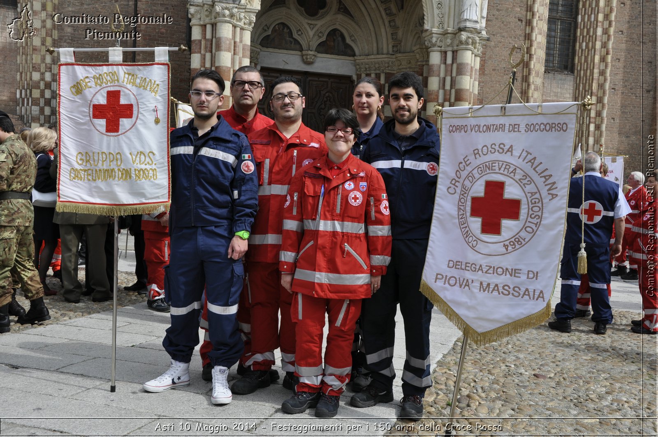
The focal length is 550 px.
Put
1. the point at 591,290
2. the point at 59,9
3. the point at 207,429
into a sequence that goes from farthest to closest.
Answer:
the point at 59,9 → the point at 591,290 → the point at 207,429

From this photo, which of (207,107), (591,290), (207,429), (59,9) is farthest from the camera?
(59,9)

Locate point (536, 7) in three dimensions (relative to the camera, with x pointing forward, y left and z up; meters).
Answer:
(15.05, -5.68, 5.79)

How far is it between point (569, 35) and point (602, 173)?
1037 cm

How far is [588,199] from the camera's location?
7176 millimetres

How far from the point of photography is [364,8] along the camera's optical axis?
14781 mm

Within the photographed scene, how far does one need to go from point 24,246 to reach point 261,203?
3195 mm

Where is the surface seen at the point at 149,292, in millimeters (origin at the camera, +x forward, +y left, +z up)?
(6789, 2225, -910)

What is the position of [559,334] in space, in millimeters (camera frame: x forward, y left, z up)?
(6859, -2881, -1454)

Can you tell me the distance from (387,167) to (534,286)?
1.29m

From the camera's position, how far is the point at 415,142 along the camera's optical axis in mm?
3904

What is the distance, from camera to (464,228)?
11.5 ft

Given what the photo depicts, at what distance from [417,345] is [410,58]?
12.2m

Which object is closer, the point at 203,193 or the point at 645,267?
the point at 203,193

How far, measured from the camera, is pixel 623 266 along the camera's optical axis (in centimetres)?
1256

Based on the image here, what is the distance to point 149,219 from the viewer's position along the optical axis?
646 cm

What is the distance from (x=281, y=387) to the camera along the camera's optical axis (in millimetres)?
4184

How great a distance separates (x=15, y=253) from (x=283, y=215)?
3.37 meters

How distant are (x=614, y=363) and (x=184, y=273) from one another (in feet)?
14.8

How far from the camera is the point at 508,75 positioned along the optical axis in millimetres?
14680

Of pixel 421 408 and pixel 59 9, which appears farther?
pixel 59 9

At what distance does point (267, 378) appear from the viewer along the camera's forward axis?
4145mm

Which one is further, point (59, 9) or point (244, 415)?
point (59, 9)
